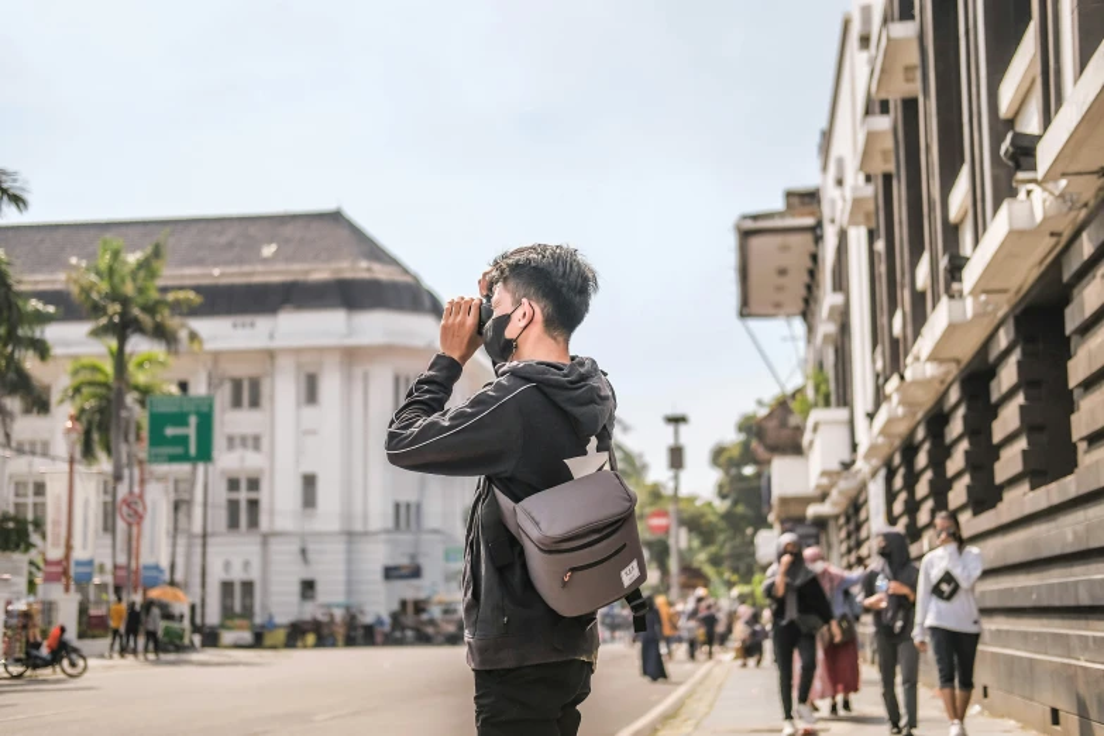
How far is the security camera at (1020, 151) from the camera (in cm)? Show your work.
Endpoints: (1020, 131), (1020, 171)
True size ~ 25.8 cm
Apparent size = 171 - 131 = 40 px
Focal length ~ 1580 px
Depth = focal length * true size / apparent size = 1580 * 25.8 / 40 = 1019.1 cm
